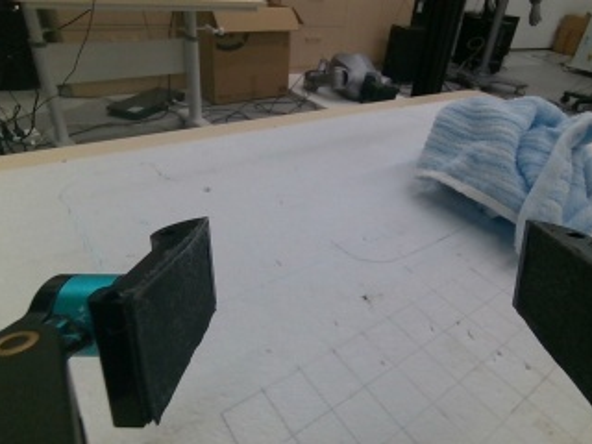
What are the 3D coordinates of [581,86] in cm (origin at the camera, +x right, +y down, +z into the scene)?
(253.9, -121.0, 336.2)

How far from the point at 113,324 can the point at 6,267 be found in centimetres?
21.1

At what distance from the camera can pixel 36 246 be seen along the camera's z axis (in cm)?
24.8

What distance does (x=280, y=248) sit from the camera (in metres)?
0.261

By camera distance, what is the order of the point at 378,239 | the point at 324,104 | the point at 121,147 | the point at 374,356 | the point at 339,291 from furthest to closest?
1. the point at 324,104
2. the point at 121,147
3. the point at 378,239
4. the point at 339,291
5. the point at 374,356

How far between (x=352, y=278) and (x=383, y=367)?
64mm

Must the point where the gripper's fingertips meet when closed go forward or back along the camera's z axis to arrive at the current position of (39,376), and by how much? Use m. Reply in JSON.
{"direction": "back", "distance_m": 0.057}

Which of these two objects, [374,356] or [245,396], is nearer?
[245,396]

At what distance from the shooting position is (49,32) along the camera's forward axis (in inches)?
72.59

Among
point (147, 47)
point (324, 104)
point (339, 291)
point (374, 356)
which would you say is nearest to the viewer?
point (374, 356)

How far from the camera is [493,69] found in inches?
135.98

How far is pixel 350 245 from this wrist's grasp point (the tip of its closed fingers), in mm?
158

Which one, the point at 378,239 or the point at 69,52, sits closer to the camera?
the point at 378,239

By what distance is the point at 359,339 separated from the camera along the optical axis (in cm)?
20.2

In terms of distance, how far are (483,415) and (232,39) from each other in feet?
7.849

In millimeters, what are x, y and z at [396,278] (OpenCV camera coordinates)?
(62, 35, 244)

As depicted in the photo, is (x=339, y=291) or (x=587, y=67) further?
(x=587, y=67)

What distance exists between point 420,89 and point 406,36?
63.06 inches

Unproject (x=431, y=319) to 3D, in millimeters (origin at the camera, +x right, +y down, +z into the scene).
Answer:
(75, 54, 217)

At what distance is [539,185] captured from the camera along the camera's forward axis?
0.256m

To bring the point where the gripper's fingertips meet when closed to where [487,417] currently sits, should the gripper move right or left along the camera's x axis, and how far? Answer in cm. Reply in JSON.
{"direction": "right", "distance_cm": 6.6}

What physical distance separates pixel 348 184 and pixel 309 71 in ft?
8.732

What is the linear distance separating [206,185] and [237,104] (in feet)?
7.259

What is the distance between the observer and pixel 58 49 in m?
1.529

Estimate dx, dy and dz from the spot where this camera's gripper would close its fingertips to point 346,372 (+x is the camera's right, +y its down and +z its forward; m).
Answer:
(0.006, 0.063, 0.073)

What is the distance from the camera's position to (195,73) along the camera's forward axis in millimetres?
1877

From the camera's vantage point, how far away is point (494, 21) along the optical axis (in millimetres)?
3184
